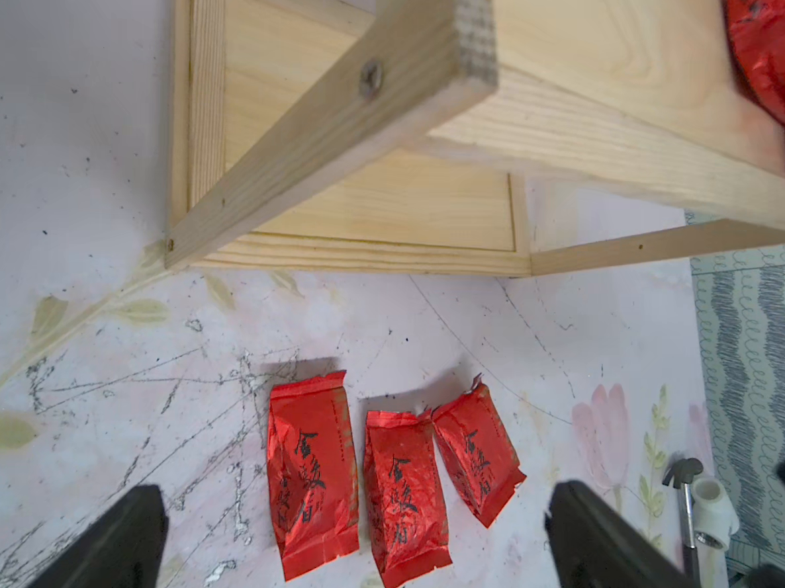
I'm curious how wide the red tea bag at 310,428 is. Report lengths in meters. 0.05 m.
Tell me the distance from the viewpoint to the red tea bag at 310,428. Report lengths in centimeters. 27 cm.
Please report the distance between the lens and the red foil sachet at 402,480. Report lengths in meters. 0.29 m.
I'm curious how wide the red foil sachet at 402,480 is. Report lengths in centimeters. 5 cm.
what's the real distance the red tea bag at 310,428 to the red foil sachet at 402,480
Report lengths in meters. 0.07 m.
